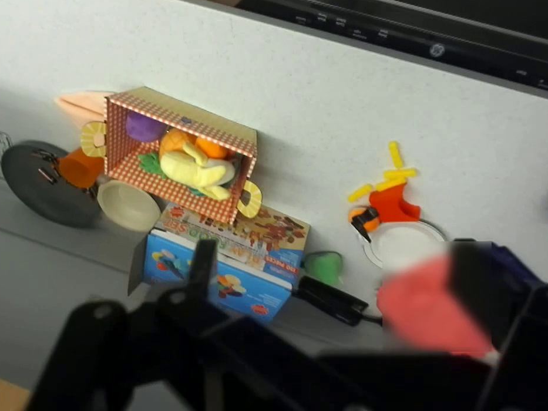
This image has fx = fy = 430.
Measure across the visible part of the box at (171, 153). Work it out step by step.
True size ≈ 18.4 cm
Opposite edges: (156, 194), (191, 105)
Apparent size = √((191 − 156)² + (194 − 105)²) = 96 px
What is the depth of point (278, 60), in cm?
67.7
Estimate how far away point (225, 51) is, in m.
0.69
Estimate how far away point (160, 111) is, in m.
0.72
